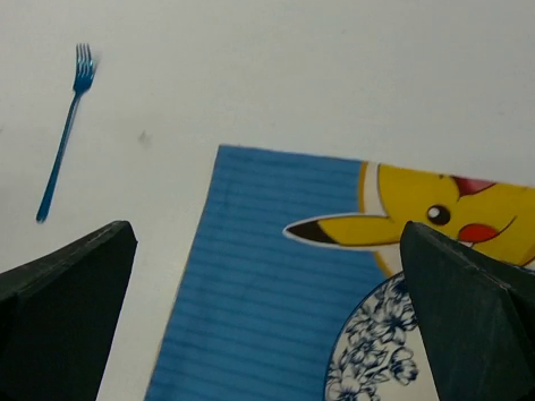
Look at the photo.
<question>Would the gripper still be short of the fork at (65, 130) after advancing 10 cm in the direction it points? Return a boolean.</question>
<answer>True</answer>
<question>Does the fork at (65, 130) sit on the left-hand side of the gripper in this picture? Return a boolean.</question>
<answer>True</answer>
